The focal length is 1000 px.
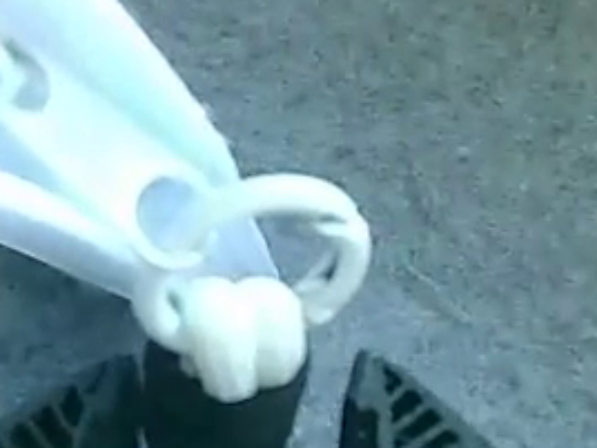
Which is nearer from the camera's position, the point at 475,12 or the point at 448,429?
the point at 448,429

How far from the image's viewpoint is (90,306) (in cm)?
26.8

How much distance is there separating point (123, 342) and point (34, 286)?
1.18 inches

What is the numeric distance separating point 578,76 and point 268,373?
0.268 m

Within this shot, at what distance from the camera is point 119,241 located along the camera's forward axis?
11.2cm

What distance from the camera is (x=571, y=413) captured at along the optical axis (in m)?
0.271

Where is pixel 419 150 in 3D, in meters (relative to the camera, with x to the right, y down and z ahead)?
(0.038, -0.023, 0.322)

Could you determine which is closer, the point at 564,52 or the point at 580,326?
the point at 580,326

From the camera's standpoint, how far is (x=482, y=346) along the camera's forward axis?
28.0 centimetres

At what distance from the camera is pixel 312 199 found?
0.119 metres

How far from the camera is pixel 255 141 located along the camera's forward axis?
314 mm

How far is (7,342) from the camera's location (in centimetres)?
25.7

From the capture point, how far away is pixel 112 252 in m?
0.113

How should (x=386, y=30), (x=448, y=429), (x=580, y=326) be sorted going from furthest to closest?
(x=386, y=30)
(x=580, y=326)
(x=448, y=429)

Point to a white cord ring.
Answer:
[301,244]

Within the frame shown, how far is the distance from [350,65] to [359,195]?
0.058m

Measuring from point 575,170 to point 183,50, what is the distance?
0.436ft

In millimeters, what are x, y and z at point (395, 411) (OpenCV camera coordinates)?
(11, 22, 120)
